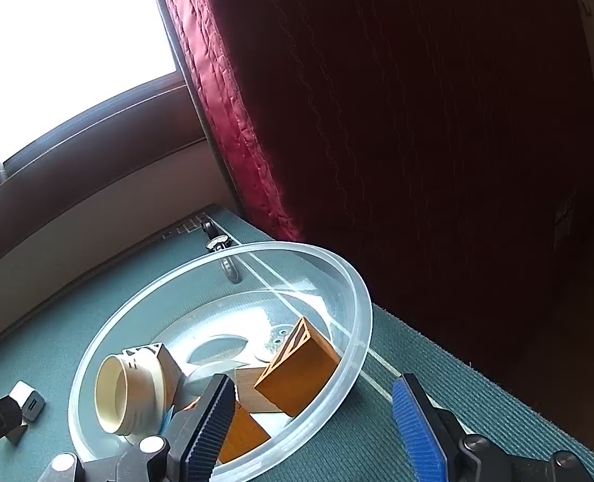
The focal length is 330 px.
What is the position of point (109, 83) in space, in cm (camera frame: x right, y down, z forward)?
(-40.1, -35.7, 56.2)

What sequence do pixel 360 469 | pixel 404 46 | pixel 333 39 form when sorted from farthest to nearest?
pixel 404 46 → pixel 333 39 → pixel 360 469

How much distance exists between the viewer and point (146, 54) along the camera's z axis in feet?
1.922

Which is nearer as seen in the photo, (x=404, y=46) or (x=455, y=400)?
(x=455, y=400)

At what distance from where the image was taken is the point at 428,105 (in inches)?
15.44

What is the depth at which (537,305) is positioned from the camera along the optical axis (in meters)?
0.755

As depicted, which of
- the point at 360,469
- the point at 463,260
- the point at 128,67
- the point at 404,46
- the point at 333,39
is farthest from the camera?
the point at 128,67

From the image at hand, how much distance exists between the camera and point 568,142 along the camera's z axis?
652 millimetres

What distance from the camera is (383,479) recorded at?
116mm

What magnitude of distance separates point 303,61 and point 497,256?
505 mm

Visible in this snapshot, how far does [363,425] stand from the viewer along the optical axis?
0.481 feet

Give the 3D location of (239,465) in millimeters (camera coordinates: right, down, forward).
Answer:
(-25, 91, 109)

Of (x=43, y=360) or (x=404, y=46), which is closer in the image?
(x=43, y=360)

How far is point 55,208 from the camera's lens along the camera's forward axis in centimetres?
45.1

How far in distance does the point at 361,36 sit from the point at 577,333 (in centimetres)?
101.9

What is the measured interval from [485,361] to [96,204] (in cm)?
89.5

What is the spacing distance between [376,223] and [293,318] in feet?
0.684

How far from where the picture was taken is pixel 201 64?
0.385 m

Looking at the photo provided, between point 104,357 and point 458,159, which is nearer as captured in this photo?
point 104,357

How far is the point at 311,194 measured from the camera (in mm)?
367

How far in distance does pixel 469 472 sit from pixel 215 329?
22.8 cm

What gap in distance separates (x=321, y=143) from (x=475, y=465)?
34.2 centimetres

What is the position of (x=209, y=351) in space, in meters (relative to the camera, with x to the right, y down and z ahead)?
(-0.068, 0.082, 0.231)
